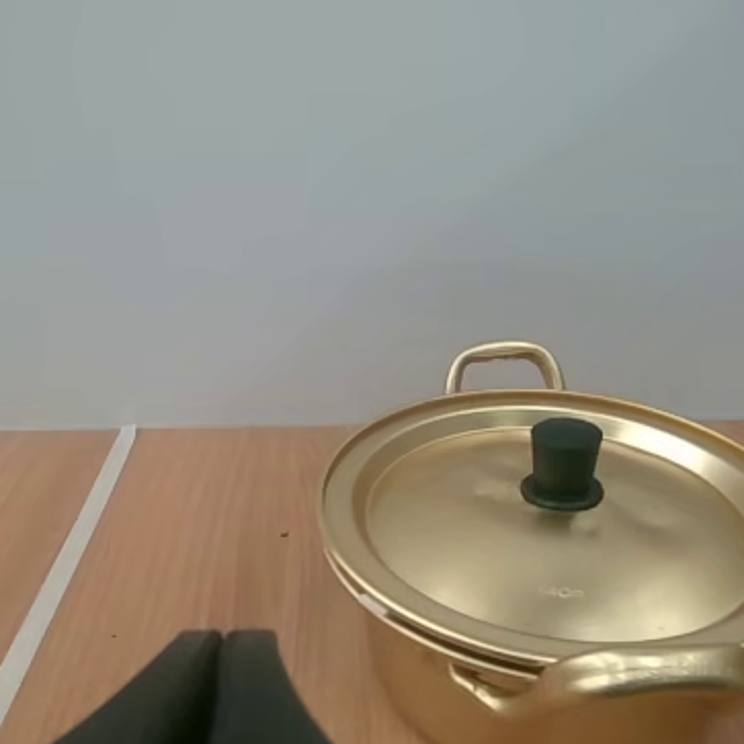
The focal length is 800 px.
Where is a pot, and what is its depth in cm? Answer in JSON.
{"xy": [579, 568], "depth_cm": 24.9}
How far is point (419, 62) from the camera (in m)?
0.386
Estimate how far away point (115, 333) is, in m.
0.468
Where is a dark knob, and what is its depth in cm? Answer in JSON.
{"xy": [564, 445], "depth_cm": 26.3}
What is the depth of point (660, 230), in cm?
42.4
